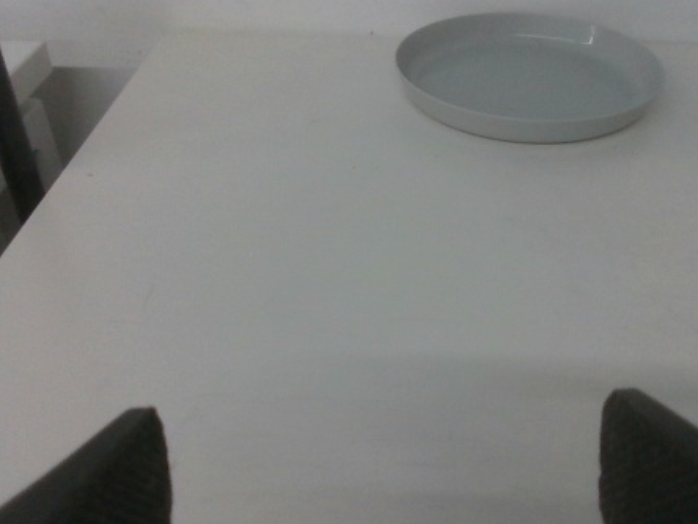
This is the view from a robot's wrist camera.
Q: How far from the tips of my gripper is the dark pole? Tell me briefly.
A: The dark pole is 35 centimeters away.
